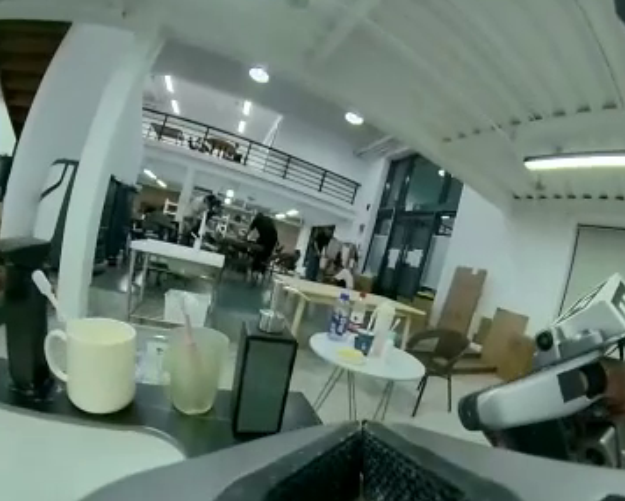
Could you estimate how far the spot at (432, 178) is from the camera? Around 563 cm.
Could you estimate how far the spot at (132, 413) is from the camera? Around 27 cm.
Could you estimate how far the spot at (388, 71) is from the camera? Around 231 cm.
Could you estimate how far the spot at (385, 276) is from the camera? Around 592 cm.
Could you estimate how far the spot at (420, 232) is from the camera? Around 552 cm.
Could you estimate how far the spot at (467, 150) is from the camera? Around 300 cm.
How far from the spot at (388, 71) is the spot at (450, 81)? Around 59 cm.
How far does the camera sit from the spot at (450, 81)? Around 210 cm.
